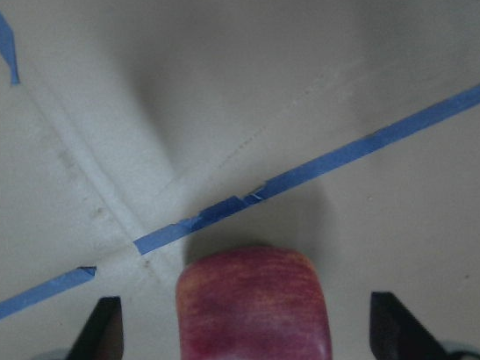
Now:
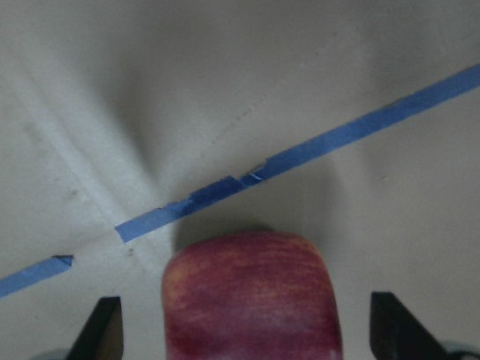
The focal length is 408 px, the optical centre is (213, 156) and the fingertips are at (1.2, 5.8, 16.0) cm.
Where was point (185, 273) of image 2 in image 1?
[197, 283]
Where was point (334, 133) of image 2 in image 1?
[324, 158]
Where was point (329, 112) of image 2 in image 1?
[318, 141]
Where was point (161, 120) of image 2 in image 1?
[176, 148]
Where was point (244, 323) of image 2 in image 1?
[247, 327]
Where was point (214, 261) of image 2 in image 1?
[222, 272]
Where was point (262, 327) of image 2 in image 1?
[263, 330]
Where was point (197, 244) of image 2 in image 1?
[205, 258]
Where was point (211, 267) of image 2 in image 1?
[219, 278]
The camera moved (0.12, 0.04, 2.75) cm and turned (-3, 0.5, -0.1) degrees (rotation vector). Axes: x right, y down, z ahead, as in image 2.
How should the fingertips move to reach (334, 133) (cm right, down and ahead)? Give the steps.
In image 1: (324, 158)
Lens distortion: small
With the camera's turn undone = (324, 158) rotated by (3, -0.5, 0.1) degrees = (320, 137)
Shift in x = 320 - 334 = -14 px
Pixels from centre = 320 - 213 = 107 px
Depth = (focal length · move right - pixels from centre · move ahead) / shift = (408 · 0.12 - 107 · 2.75) / (-14) = (48.96 - 294.25) / (-14) = -245.29 / (-14) = 17.5 cm
Right of the camera = (x - centre x) · depth / focal length = (334 - 213) · 17.5 / 408 = 5.2 cm
Down from the camera = (y - centre y) · depth / focal length = (133 - 156) · 17.5 / 408 = -1.0 cm
Offset = (right, down, depth) - fingertips = (5.2, -1.0, 17.5) - (1.2, 5.8, 16.0) = (4.0, -6.8, 1.5) cm
Between the fingers? no
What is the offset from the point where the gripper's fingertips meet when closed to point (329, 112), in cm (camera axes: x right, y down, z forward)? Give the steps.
In image 1: (318, 141)
Lens distortion: small, but the point shifts too little to triangulate reliably
Estimated depth ≈ 16.6 cm
Right of the camera = (x - centre x) · depth / focal length = (329 - 213) · 16.6 / 408 = 4.7 cm
Down from the camera = (y - centre y) · depth / focal length = (112 - 156) · 16.6 / 408 = -1.8 cm
Offset = (right, down, depth) - fingertips = (4.7, -1.8, 16.6) - (1.2, 5.8, 16.0) = (3.5, -7.6, 0.6) cm
Between the fingers? no
